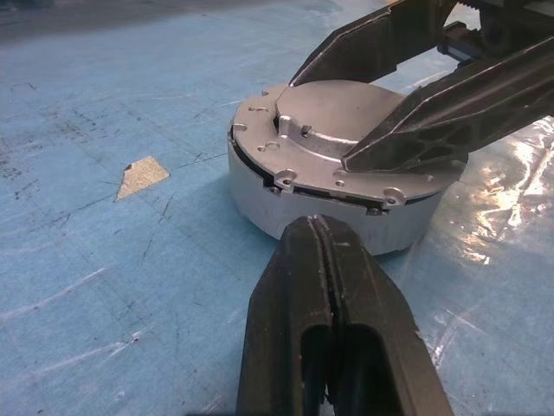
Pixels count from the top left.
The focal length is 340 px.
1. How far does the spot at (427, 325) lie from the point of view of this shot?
11.5 cm
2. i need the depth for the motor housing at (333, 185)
11.0 cm
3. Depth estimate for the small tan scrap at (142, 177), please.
17.2 cm
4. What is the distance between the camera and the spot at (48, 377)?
9.6 cm
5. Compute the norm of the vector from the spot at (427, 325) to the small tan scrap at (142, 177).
14.3 cm
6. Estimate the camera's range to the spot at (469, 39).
14.1 cm
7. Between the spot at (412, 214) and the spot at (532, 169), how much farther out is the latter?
7.7 cm
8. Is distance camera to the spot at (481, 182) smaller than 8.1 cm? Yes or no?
No
